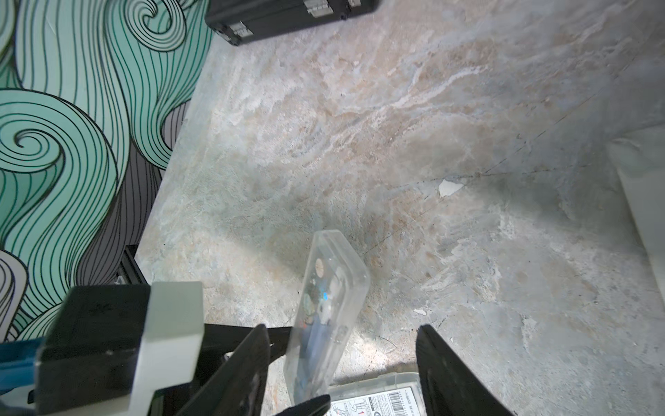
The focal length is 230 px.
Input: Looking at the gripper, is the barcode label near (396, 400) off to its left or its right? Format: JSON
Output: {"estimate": "right"}
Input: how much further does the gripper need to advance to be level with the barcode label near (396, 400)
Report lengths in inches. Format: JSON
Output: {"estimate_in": 2.0}
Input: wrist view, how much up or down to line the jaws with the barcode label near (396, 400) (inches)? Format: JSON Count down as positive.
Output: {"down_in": 5.9}
